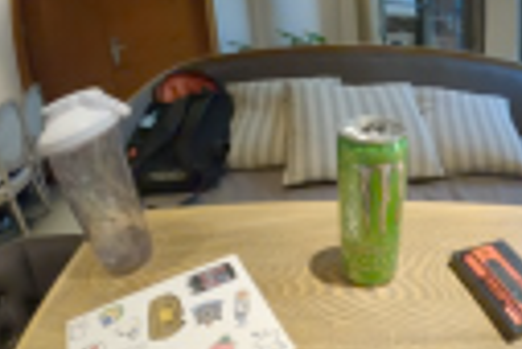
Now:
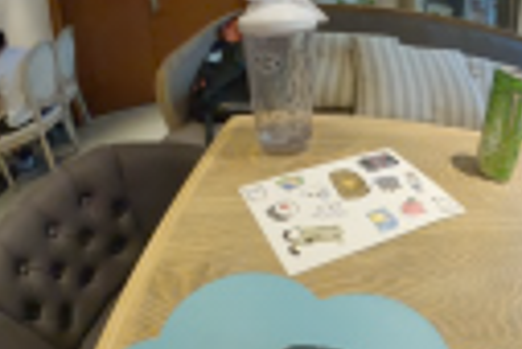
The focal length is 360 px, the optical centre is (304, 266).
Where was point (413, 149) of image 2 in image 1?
[264, 252]
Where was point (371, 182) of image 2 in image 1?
[189, 313]
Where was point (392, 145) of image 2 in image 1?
[240, 249]
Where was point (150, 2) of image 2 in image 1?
[112, 55]
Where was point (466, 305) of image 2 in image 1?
out of view
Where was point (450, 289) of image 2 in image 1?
out of view
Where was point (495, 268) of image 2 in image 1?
out of view
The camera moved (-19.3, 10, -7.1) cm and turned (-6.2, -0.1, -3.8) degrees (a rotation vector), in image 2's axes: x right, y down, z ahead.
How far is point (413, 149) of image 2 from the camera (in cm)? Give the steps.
In image 1: (264, 252)
Lens distortion: too large to triangulate
Depth ≈ 47.3 cm
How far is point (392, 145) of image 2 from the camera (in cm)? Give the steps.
In image 1: (240, 249)
Lens distortion: too large to triangulate
Depth ≈ 48.1 cm
